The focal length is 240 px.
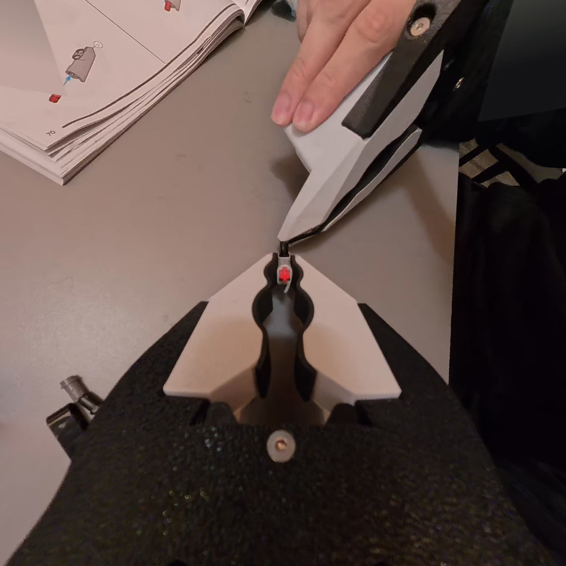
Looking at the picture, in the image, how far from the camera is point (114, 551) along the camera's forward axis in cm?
3.8

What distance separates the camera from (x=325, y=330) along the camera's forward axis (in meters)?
0.084

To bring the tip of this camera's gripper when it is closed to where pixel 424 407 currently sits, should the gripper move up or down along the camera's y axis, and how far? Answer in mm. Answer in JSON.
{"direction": "down", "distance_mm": 46}

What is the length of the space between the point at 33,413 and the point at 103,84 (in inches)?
6.91

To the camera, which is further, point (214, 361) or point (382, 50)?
point (382, 50)

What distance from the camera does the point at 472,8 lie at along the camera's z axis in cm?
8.4

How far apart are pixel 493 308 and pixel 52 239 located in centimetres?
36.8

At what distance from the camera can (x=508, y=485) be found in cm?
17.6

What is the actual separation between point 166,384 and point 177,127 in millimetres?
159

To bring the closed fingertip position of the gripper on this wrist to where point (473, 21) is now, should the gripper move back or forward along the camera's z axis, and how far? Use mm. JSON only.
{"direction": "back", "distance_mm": 63}

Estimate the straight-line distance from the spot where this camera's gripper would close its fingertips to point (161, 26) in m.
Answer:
0.176

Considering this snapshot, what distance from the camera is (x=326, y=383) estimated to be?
0.067m

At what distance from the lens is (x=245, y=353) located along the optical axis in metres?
0.075

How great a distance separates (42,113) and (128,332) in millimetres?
123

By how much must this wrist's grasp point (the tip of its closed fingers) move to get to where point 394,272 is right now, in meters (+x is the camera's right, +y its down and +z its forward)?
(0.090, 0.006, 0.039)

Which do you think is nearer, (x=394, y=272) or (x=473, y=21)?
(x=473, y=21)

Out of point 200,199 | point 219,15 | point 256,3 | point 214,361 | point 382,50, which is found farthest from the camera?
point 256,3

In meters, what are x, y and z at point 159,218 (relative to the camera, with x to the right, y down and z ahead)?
(-0.070, -0.037, 0.135)

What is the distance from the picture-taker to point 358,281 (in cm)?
17.6

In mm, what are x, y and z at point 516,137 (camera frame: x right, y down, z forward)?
(266, -166, 271)

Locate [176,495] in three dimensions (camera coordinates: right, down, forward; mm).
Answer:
(-19, 39, 43)

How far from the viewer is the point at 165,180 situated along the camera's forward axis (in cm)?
14.2

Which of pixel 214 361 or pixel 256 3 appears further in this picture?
pixel 256 3

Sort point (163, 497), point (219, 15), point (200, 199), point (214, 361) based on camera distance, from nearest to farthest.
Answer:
point (163, 497)
point (214, 361)
point (200, 199)
point (219, 15)

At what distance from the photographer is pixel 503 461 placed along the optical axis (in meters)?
0.199

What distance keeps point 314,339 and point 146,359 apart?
53 mm

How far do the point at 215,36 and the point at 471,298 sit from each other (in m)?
0.344
